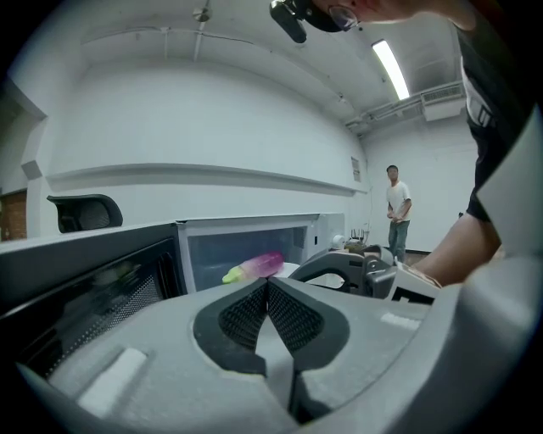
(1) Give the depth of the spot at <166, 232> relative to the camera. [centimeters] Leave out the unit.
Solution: 15.3
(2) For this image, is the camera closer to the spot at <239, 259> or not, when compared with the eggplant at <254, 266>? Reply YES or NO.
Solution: NO
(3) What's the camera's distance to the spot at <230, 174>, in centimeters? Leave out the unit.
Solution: 131.1
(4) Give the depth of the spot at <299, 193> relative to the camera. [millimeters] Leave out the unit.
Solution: 1775
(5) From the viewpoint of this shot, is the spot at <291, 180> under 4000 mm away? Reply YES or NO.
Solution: YES
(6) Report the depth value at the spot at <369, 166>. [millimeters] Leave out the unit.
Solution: 2800
